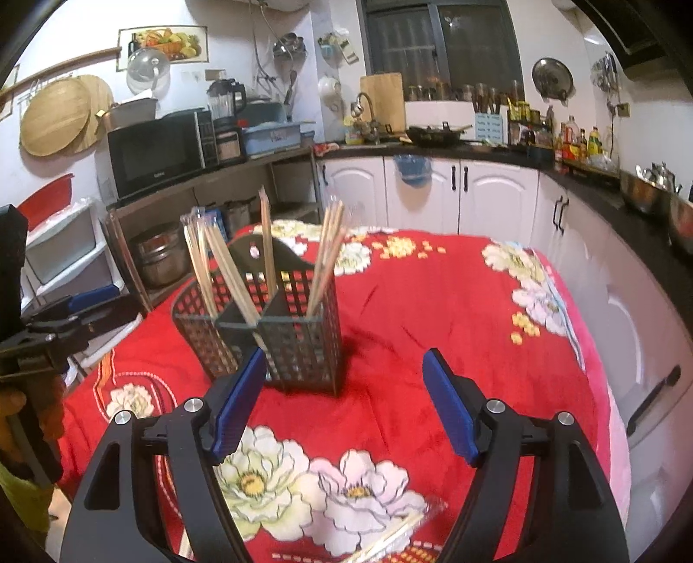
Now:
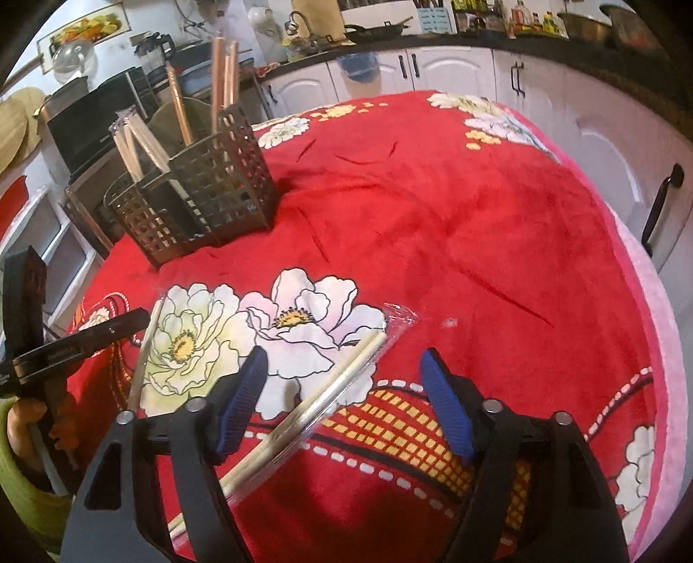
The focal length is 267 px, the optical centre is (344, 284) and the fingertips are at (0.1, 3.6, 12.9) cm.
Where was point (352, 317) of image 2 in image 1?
[403, 498]
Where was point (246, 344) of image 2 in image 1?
[318, 502]
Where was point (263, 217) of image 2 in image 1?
[333, 387]
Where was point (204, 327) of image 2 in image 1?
[275, 474]
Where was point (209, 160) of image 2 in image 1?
[296, 333]
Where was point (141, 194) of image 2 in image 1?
[217, 328]
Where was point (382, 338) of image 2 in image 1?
[421, 518]
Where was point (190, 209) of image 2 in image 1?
[266, 359]
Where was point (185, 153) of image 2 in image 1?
[276, 322]
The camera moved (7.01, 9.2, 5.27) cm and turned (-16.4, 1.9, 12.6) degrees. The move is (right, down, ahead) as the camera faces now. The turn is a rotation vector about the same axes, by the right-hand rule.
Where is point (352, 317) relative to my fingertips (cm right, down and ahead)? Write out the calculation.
In image 1: (403, 498)
Lens distortion: too large to triangulate
Estimated depth ≈ 15.6 cm
Right of the camera = (x - centre x) * depth / focal length = (352 - 344) * 15.6 / 267 = 0.5 cm
Down from the camera = (y - centre y) * depth / focal length = (317 - 284) * 15.6 / 267 = 1.9 cm
Offset = (right, down, depth) - fingertips = (0.5, 1.9, 15.6) - (0.1, 3.6, 12.9) = (0.4, -1.7, 2.7) cm
Is that point where the fingertips would close? no
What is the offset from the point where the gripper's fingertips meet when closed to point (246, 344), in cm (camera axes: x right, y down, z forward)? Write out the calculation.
In image 1: (318, 502)
Lens distortion: too large to triangulate
Estimated depth ≈ 16.4 cm
Right of the camera ≈ -6.4 cm
Down from the camera ≈ 3.9 cm
Offset = (right, down, depth) - fingertips = (-6.4, 3.9, 16.4) - (0.1, 3.6, 12.9) = (-6.5, 0.3, 3.5) cm
Is that point where the fingertips would close? no
